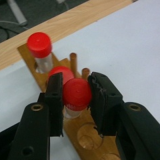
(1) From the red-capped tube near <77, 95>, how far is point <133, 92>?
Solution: 178 mm
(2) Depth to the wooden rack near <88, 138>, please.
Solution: 124 mm
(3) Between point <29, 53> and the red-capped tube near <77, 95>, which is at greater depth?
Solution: point <29, 53>
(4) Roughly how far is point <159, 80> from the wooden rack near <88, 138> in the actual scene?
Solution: 178 mm
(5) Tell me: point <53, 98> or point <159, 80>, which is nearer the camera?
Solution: point <53, 98>
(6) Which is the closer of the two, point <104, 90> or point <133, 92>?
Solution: point <104, 90>
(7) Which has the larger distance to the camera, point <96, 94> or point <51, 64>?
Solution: point <51, 64>
